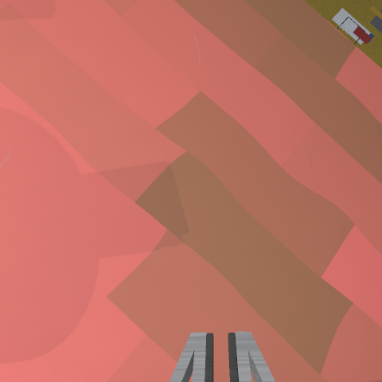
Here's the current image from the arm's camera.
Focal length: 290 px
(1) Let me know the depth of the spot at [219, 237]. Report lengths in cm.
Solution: About 14 cm.
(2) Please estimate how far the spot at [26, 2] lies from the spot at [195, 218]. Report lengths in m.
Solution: About 0.14 m.
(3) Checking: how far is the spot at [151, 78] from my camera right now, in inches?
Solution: About 6 in.
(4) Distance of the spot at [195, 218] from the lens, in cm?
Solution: About 14 cm.
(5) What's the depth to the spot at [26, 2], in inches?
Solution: About 6 in.
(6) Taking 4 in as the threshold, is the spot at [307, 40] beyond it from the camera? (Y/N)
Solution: Y.
